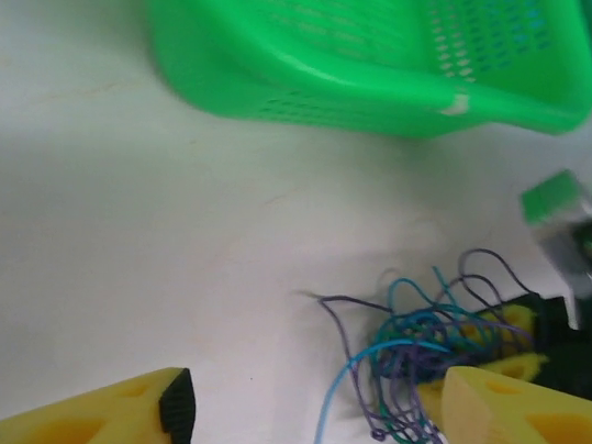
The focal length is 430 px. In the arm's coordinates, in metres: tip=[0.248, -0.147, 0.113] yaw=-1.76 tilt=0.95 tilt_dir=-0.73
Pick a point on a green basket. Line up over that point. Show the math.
Green basket: pixel (401, 50)
Spot straight below the gripper: (172, 382)
Offset right in the picture ~ 0.138 m
Offset up in the picture ~ 0.220 m
Picture right, in the arm's axes = (cos(yaw), sin(yaw)) = (cos(-1.76), sin(-1.76)) = (-0.188, -0.982)
Picture up, in the arm's axes = (-sin(yaw), cos(yaw)) = (0.982, -0.188)
Move = offset right * picture right + offset up * picture up = 0.138 * (-0.188, -0.982) + 0.220 * (0.982, -0.188) = (0.190, -0.177) m
Goal = tip + move = (0.248, -0.147) + (0.190, -0.177) = (0.438, -0.324) m
Length of the move = sqrt(0.190**2 + (-0.177)**2) = 0.260 m
Lined up before the move (within 0.02 m)? 0.260 >= 0.02, so no
